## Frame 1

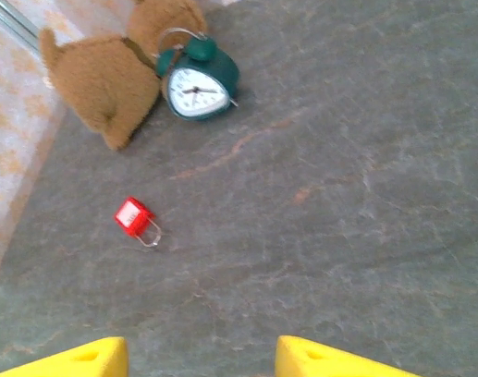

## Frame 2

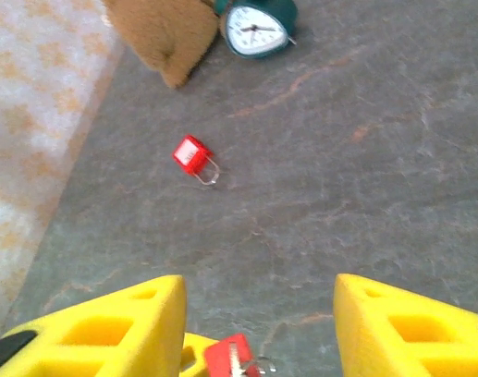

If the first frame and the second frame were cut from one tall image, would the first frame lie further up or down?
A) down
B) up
B
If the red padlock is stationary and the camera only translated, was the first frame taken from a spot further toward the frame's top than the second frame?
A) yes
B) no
A
